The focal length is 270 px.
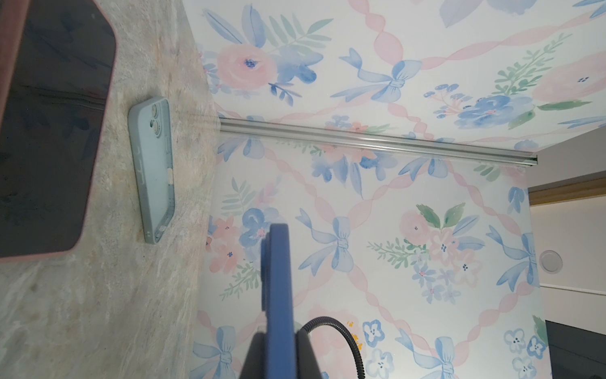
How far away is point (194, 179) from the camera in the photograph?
1.586 ft

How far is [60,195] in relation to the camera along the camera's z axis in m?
0.15

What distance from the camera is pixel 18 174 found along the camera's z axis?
4.69 inches

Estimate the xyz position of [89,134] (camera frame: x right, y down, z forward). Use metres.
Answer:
(-0.143, -0.034, 0.169)

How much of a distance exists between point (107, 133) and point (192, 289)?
411mm

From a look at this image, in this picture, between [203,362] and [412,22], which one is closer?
[412,22]

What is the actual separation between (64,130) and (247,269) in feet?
2.04

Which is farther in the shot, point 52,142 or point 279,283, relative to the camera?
point 52,142

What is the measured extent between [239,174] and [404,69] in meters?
0.47

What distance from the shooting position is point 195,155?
47.7cm

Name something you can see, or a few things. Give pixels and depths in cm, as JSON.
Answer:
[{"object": "blue case", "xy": [277, 299], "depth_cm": 8.4}, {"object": "pink-cased phone", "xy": [39, 110], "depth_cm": 12.7}]

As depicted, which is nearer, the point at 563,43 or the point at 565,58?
the point at 563,43

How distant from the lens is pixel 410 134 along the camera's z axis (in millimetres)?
817

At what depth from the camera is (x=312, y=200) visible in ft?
2.57

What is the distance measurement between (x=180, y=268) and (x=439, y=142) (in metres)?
0.78

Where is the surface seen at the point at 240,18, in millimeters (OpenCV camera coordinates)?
(-100, -253, 422)

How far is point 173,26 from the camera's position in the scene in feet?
1.06

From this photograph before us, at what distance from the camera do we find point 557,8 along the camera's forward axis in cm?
41.8
